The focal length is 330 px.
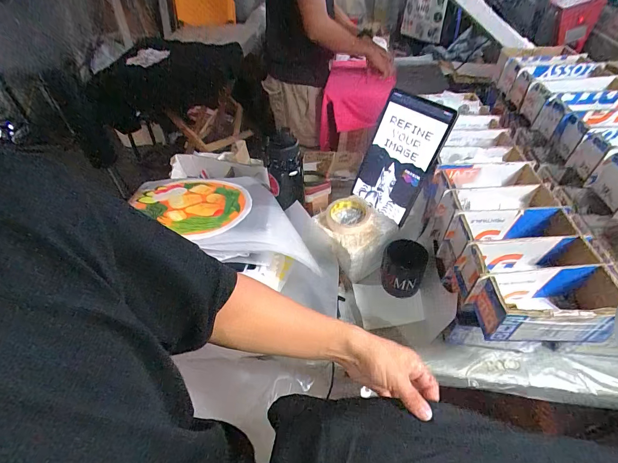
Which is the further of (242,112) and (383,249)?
(242,112)

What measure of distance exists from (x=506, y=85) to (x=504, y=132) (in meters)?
0.156

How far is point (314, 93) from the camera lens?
124.2cm

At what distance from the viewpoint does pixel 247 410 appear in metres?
0.741

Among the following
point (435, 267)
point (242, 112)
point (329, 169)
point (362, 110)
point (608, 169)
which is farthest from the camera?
point (242, 112)

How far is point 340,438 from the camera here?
38.8cm

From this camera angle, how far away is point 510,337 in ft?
1.400

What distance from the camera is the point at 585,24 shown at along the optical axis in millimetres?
1104

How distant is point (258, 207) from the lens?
0.663 m

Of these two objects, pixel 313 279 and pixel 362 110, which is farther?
pixel 362 110

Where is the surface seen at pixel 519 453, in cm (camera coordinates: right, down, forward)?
(24.1, 25.4, 37.3)

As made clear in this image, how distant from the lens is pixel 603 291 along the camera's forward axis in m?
0.452

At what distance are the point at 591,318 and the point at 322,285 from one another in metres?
0.420

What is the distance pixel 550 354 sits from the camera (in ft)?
1.894

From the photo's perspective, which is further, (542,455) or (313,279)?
(313,279)

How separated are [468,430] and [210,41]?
7.959 ft

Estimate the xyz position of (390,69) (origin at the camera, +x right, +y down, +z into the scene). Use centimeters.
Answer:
(41.1, -82.3, 165.0)

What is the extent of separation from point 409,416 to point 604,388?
0.396m

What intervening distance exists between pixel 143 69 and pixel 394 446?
7.249ft

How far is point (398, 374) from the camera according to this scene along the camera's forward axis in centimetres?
39.8

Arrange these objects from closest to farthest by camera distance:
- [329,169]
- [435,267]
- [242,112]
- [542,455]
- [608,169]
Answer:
[542,455]
[608,169]
[435,267]
[329,169]
[242,112]

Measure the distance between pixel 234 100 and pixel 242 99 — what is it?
0.417ft

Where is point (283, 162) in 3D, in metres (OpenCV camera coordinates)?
(-0.054, -0.144, 0.679)
